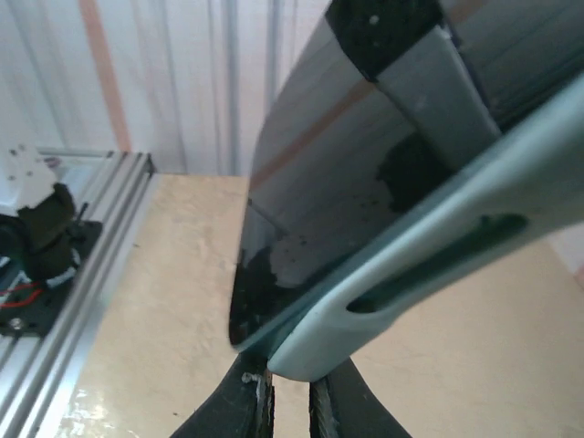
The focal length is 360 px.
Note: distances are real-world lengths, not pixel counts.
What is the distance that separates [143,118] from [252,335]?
71.1 cm

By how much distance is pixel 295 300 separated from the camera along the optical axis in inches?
2.76

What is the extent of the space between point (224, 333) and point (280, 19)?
0.49 meters

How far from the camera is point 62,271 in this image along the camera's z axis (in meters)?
0.48

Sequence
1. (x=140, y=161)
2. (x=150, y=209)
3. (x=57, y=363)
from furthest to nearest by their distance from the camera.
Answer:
(x=140, y=161) → (x=150, y=209) → (x=57, y=363)

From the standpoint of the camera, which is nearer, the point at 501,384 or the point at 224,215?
the point at 501,384

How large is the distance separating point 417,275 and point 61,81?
2.543 ft

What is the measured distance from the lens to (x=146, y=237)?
57.1 centimetres

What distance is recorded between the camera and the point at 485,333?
0.48 meters

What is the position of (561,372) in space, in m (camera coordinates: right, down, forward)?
(0.342, 0.196, 0.448)

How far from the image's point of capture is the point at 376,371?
43.2 centimetres

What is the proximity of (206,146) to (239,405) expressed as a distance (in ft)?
2.35

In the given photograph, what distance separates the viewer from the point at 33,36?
596mm

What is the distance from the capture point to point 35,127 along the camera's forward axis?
70.3cm

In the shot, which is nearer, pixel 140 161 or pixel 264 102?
pixel 264 102

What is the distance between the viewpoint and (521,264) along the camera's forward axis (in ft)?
1.92

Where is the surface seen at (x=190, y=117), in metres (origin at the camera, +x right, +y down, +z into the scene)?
(-0.193, -0.193, 0.696)
